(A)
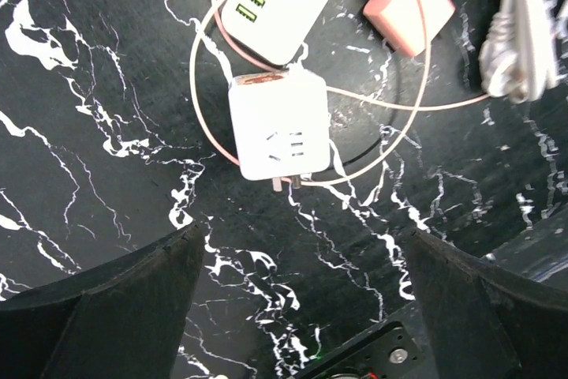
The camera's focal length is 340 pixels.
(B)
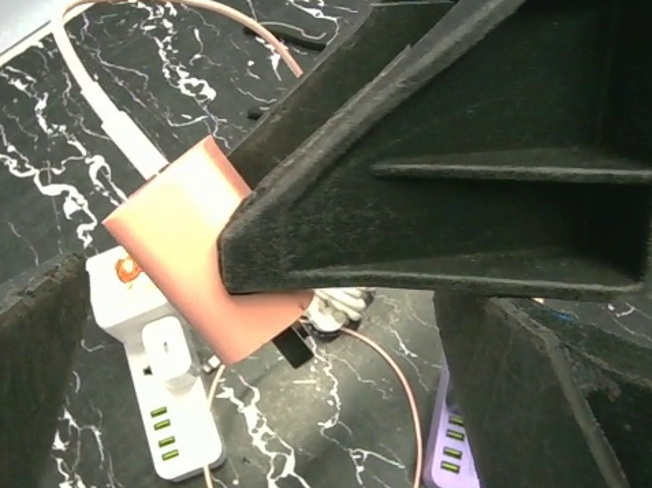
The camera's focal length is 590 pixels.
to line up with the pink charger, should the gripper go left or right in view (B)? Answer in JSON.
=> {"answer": "left"}
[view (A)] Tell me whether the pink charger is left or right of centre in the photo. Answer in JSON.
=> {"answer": "right"}
